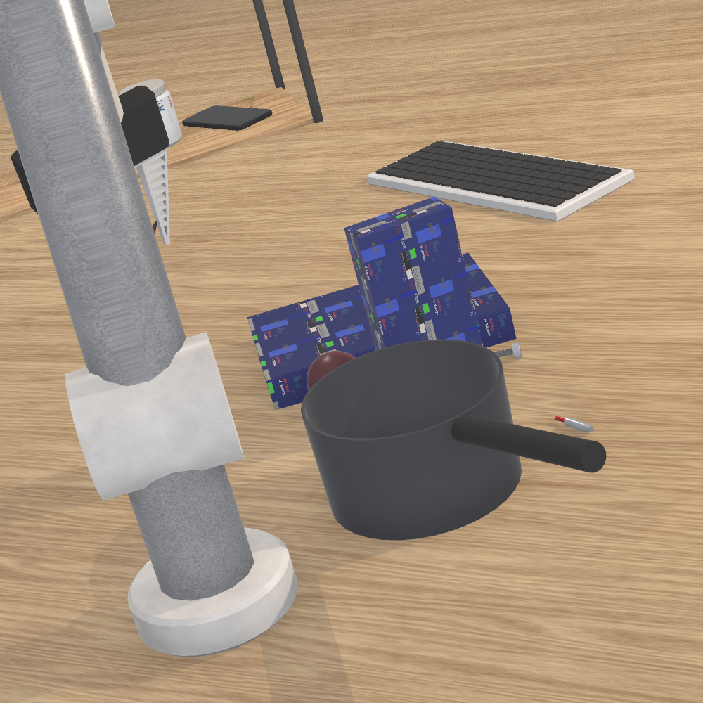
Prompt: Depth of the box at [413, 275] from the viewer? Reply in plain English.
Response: Its depth is about 1.38 m.

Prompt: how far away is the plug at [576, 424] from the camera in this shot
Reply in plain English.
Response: It's roughly 1.34 m from the lens.

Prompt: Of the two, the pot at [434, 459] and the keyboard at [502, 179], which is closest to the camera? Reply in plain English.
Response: I'd say the pot.

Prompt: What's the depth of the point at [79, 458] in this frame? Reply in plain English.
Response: Estimated at 1.53 m.

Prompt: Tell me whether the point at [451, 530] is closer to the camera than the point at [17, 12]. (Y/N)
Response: N

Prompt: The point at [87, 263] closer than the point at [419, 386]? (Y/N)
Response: Y

